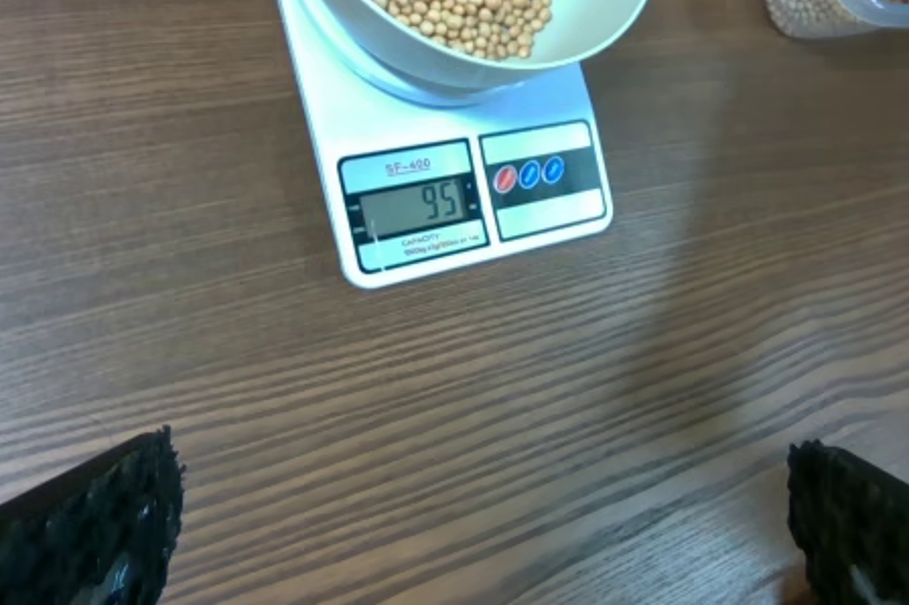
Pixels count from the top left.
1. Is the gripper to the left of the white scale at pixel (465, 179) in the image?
No.
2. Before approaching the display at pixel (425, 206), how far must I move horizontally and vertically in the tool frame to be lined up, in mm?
37 mm left and 53 mm down.
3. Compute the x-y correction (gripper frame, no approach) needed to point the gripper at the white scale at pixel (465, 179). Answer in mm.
18 mm left and 45 mm down.
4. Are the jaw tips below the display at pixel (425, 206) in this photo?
Yes.
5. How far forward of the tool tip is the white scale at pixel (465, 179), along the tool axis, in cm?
About 23.7 cm.
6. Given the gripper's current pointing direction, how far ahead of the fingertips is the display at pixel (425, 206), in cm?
About 22.2 cm.
